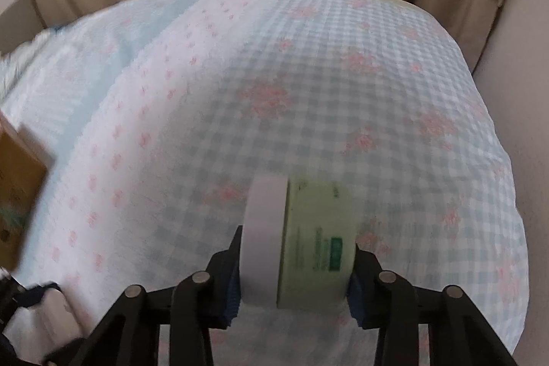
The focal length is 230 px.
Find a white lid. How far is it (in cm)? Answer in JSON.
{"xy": [264, 212], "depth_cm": 8.9}
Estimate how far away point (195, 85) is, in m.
0.246
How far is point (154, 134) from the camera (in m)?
0.212
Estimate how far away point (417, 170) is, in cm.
19.3
